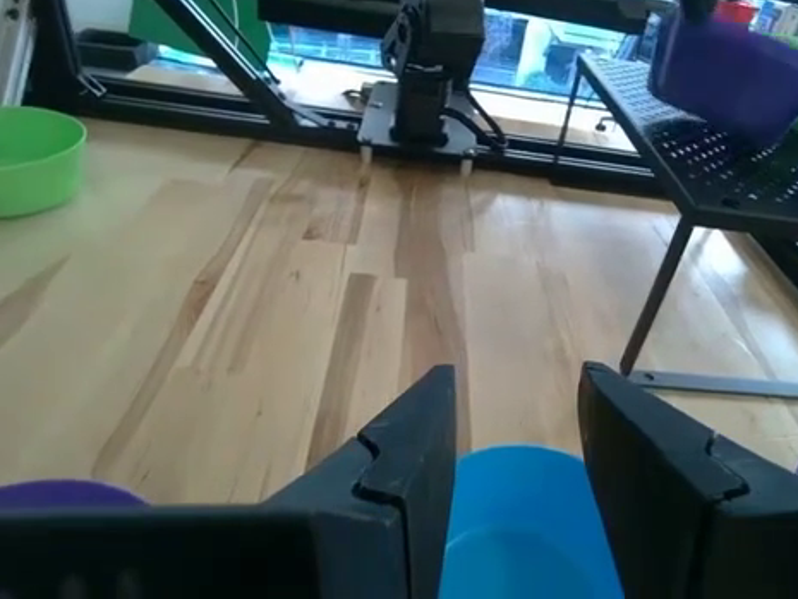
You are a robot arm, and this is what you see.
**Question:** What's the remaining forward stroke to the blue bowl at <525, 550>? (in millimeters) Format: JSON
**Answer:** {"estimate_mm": 108}

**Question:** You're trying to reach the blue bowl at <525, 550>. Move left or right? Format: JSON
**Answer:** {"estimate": "right"}

